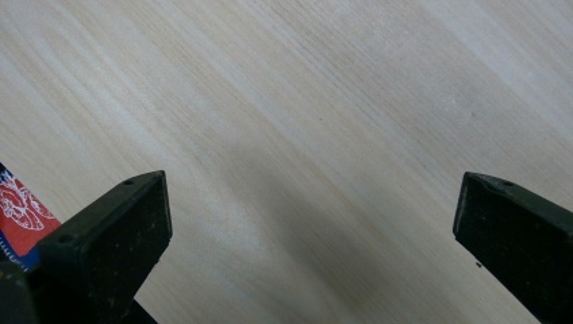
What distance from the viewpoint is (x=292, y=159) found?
134mm

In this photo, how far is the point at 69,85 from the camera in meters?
0.143

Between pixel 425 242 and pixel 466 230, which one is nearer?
pixel 466 230

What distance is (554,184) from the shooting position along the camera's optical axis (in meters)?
0.124

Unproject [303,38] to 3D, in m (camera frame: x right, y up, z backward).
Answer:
(0.008, 0.055, -0.131)

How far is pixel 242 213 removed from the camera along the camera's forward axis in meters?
0.138

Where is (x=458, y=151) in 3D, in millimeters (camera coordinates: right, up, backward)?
(75, 4, -127)

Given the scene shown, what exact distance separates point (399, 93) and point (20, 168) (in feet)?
0.614

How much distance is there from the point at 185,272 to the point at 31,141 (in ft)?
0.333

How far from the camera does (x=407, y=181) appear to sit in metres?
0.130

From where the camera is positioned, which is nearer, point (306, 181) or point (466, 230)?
point (466, 230)

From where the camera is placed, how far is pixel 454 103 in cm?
12.6

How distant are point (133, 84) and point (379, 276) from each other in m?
0.146

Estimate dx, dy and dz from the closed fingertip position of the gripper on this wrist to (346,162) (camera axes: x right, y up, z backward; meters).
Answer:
(0.018, 0.006, -0.019)

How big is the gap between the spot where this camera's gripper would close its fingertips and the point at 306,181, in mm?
22

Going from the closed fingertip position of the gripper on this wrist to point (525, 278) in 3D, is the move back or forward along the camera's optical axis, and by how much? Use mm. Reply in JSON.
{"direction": "back", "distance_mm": 45}

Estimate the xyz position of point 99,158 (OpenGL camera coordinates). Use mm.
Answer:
(-91, 1, -143)

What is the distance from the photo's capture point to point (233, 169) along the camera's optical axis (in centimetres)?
13.7

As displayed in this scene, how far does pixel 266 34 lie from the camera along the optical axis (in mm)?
132

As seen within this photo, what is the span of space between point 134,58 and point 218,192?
7.5cm

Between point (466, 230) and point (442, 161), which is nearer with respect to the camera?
point (466, 230)

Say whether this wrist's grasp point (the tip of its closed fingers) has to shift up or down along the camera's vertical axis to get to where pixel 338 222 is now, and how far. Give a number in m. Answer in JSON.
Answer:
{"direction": "down", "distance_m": 0.021}

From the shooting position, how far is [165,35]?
0.137 m

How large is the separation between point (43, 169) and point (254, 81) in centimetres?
11.5

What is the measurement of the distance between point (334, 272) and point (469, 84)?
102 millimetres
